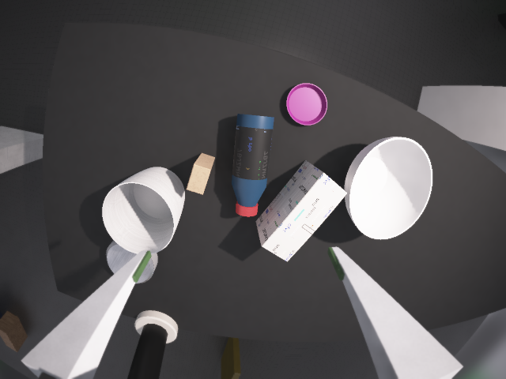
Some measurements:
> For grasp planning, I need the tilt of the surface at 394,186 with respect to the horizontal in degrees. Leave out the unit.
46
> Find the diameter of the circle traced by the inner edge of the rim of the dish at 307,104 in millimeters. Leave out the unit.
56
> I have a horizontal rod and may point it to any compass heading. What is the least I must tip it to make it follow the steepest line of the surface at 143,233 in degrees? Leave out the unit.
87
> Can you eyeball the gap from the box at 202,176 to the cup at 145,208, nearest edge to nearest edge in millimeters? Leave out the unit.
20
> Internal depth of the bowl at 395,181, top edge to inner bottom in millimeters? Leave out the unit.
69
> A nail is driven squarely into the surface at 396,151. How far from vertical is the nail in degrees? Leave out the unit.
54
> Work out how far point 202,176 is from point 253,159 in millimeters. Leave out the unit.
67
